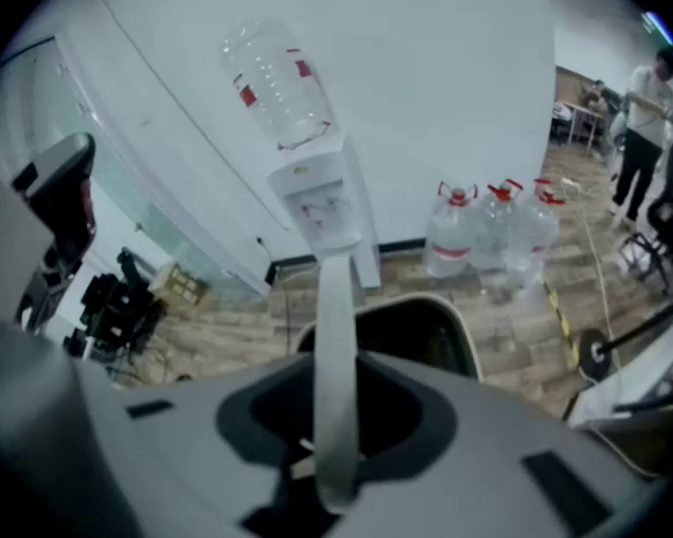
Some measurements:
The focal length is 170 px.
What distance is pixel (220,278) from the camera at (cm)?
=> Its depth is about 124.0 cm.
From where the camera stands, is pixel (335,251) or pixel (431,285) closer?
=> Pixel (335,251), by the look of it.
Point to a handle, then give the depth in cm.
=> (334,325), 10.9 cm
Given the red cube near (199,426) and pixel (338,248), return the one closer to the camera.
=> I don't see any red cube in this image.
